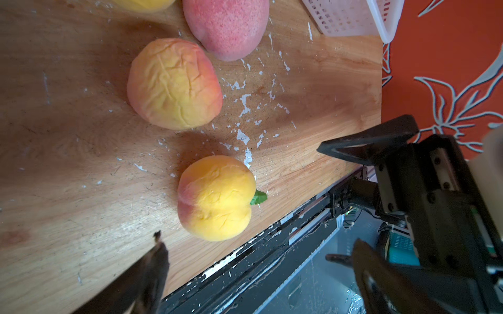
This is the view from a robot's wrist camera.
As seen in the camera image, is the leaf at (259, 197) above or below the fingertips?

Above.

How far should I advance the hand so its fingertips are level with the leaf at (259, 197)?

93 millimeters forward.

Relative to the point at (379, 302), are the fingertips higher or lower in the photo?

Higher.

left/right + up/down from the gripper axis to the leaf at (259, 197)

6 millimeters right / 45 millimeters down.

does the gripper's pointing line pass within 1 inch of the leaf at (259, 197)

Nope

